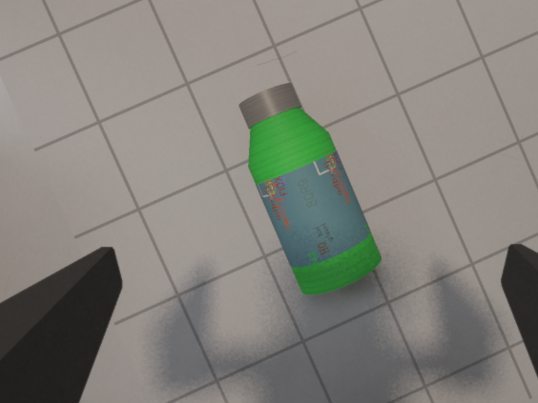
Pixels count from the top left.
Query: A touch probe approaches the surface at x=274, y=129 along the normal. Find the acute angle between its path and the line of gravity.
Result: 27 deg
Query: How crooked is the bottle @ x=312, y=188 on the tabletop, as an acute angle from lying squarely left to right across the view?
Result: 67 deg
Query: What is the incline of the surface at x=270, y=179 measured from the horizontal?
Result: 37 deg
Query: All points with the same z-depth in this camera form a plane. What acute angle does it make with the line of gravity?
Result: 83 deg
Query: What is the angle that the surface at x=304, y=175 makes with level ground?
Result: 6 deg
